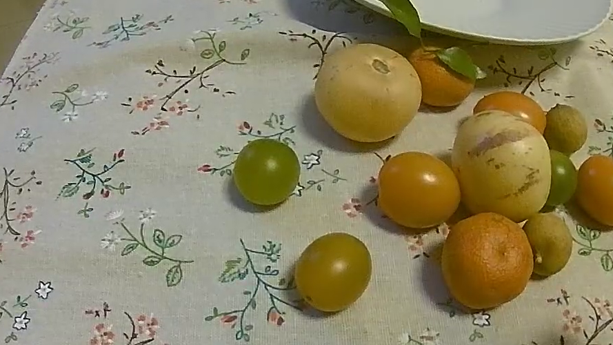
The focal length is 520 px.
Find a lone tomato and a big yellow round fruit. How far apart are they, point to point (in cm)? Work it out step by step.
Lone tomato: pixel (331, 273), depth ≈ 19.4 cm
Big yellow round fruit: pixel (365, 91), depth ≈ 22.8 cm
Gap across the image ≈ 8.4 cm
Depth gap = 22.8 − 19.4 = 3.4 cm
Total distance = √(gap across the image² + depth gap²) = √(8.4² + 3.4²) = 9.1 cm
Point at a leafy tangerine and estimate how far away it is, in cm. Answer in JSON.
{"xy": [439, 77], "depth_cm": 25.0}
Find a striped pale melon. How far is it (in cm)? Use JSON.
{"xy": [503, 165], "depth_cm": 19.5}
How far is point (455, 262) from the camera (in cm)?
19.2
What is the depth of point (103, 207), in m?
0.238
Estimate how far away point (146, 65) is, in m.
0.284
